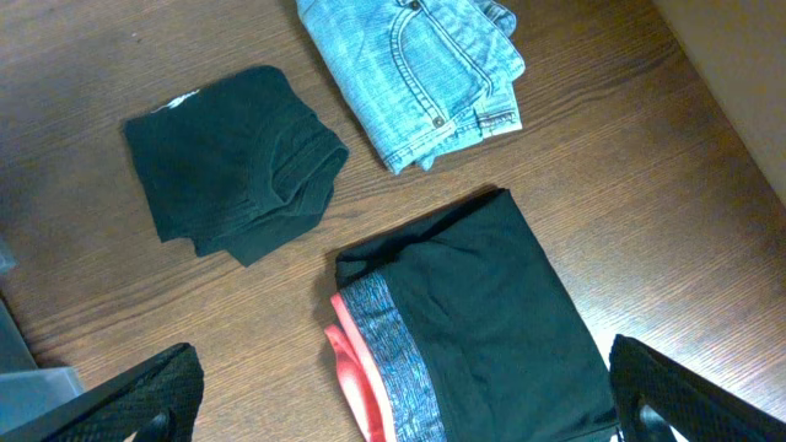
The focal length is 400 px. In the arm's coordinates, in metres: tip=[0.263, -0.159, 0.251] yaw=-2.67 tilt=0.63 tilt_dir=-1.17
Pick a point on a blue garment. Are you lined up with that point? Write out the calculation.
Blue garment: pixel (424, 60)
Going straight down, the gripper lands at: (375, 319)
Offset right in the picture ≈ 0.039 m
Offset up in the picture ≈ 0.224 m
Picture right, in the arm's axes = (cos(yaw), sin(yaw)) = (cos(-2.67), sin(-2.67)) = (-0.891, -0.454)
Picture up, in the arm's axes = (-sin(yaw), cos(yaw)) = (0.454, -0.891)
Move = offset right * picture right + offset up * picture up = 0.039 * (-0.891, -0.454) + 0.224 * (0.454, -0.891) = (0.067, -0.217) m
New position = tip + move = (0.263, -0.159) + (0.067, -0.217) = (0.330, -0.376) m
Distance to move = sqrt(0.067^2 + (-0.217)^2) = 0.227 m
Lined up (within 0.02 m)? 0.227 >= 0.02, so no
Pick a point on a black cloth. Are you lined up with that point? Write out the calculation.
Black cloth: pixel (500, 335)
Going straight down, the gripper lands at: (375, 319)
Offset right in the picture ≈ 0.105 m
Offset up in the picture ≈ -0.013 m
Picture right, in the arm's axes = (cos(yaw), sin(yaw)) = (cos(-2.67), sin(-2.67)) = (-0.891, -0.454)
Picture up, in the arm's axes = (-sin(yaw), cos(yaw)) = (0.454, -0.891)
Move = offset right * picture right + offset up * picture up = 0.105 * (-0.891, -0.454) + (-0.013) * (0.454, -0.891) = (-0.099, -0.036) m
New position = tip + move = (0.263, -0.159) + (-0.099, -0.036) = (0.164, -0.195) m
Distance to move = sqrt((-0.099)^2 + (-0.036)^2) = 0.105 m
Lined up (within 0.02 m)? 0.105 >= 0.02, so no
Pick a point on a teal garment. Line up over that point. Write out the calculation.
Teal garment: pixel (238, 155)
Going straight down, the gripper lands at: (375, 319)
Offset right in the picture ≈ -0.118 m
Offset up in the picture ≈ 0.134 m
Picture right, in the arm's axes = (cos(yaw), sin(yaw)) = (cos(-2.67), sin(-2.67)) = (-0.891, -0.454)
Picture up, in the arm's axes = (-sin(yaw), cos(yaw)) = (0.454, -0.891)
Move = offset right * picture right + offset up * picture up = -0.118 * (-0.891, -0.454) + 0.134 * (0.454, -0.891) = (0.166, -0.066) m
New position = tip + move = (0.263, -0.159) + (0.166, -0.066) = (0.429, -0.225) m
Distance to move = sqrt(0.166^2 + (-0.066)^2) = 0.179 m
Lined up before moving (within 0.02 m)? 0.179 >= 0.02, so no
